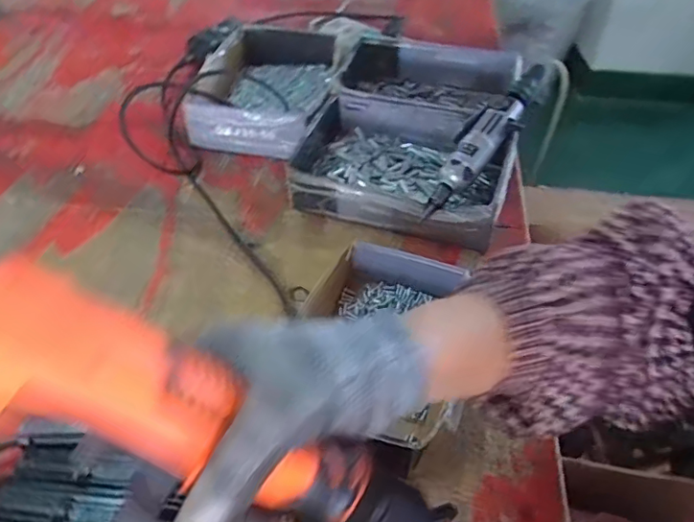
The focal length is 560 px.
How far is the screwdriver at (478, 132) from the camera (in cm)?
63.1
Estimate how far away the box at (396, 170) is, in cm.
66.6
